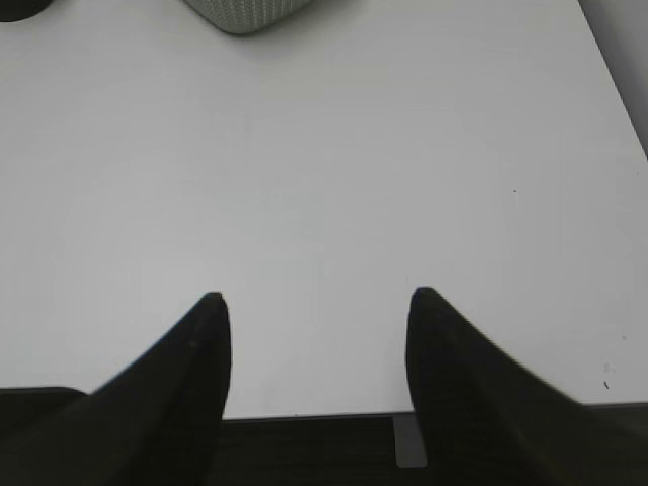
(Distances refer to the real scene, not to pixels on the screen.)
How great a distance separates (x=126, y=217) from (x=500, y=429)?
1.200ft

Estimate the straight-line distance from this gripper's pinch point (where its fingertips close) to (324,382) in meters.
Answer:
0.217

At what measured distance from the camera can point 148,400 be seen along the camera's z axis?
7.5cm

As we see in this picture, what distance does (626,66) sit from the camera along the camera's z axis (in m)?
0.465

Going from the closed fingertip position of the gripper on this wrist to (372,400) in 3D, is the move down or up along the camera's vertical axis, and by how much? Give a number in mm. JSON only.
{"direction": "down", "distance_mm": 87}

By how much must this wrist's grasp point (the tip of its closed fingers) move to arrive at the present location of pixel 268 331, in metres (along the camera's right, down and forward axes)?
(-0.038, 0.048, 0.219)

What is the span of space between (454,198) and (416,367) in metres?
0.294

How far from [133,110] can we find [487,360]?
421 mm

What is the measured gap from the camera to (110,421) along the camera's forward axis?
7.0cm

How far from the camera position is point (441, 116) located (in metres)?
0.431

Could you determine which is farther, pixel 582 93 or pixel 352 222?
pixel 582 93

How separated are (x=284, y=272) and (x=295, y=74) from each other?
198 mm

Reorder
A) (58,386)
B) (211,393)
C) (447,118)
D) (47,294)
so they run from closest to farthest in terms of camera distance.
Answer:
1. (211,393)
2. (58,386)
3. (47,294)
4. (447,118)

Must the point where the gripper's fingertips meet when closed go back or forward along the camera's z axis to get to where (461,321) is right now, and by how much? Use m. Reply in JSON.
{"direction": "back", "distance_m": 0.020}

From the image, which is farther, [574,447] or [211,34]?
[211,34]

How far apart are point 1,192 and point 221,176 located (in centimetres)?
17.2

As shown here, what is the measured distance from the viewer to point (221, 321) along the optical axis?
0.108 meters

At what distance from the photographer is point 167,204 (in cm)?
39.0

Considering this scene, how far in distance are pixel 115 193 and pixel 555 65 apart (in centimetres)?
40.1

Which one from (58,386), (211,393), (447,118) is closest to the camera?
(211,393)

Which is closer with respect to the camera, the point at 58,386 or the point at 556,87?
the point at 58,386

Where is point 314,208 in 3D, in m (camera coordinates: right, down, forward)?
(-0.009, -0.013, 0.387)

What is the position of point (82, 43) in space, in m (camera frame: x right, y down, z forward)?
(-0.233, -0.173, 0.479)

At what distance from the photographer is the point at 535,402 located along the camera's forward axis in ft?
0.241

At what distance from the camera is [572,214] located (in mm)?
383

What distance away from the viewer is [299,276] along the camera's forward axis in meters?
0.359

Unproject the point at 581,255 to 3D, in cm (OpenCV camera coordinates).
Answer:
(18.7, 2.3, 36.6)
